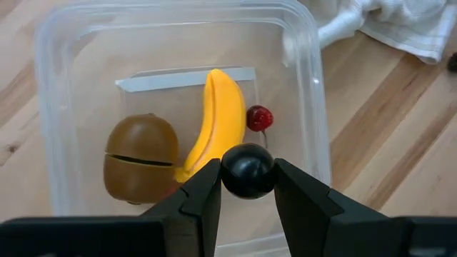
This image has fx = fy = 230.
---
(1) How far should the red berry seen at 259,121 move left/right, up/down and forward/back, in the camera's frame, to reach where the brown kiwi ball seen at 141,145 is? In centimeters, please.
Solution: left by 8.7, down by 1.8 and back by 3.9
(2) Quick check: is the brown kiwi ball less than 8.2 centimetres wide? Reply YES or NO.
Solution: YES
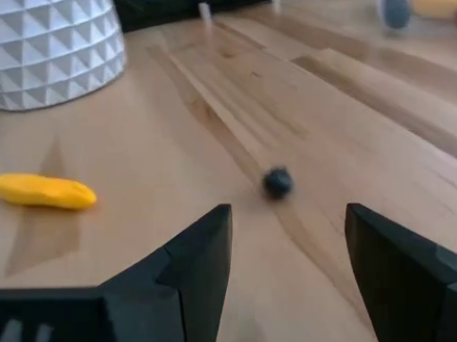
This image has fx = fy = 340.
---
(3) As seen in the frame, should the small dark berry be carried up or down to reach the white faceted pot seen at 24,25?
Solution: up
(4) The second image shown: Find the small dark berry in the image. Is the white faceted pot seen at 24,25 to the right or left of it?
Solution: left
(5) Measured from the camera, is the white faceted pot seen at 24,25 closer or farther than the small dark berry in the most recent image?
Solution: farther
